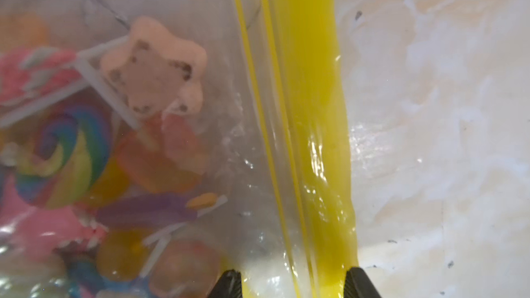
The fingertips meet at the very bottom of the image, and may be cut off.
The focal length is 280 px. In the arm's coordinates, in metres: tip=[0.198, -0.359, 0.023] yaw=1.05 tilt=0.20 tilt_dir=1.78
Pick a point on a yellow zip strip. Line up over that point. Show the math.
Yellow zip strip: at (301, 65)
Going straight down, the gripper lands at: (284, 262)
Error right in the image: about 0.005 m
Error up in the image: about 0.070 m
Image right, in the arm's axes = (cos(yaw), sin(yaw)) = (cos(1.05), sin(1.05)) = (0.498, 0.867)
Image up, in the arm's axes = (-sin(yaw), cos(yaw)) = (-0.867, 0.498)
Move = error right * image right + error up * image up = 0.005 * (0.498, 0.867) + 0.070 * (-0.867, 0.498) = (-0.058, 0.039) m
Target = tip + move = (0.198, -0.359) + (-0.058, 0.039) = (0.140, -0.320) m
Length of the move = sqrt((-0.058)^2 + 0.039^2) = 0.070 m
Lined up to begin with (within 0.02 m)? 0.070 >= 0.02, so no
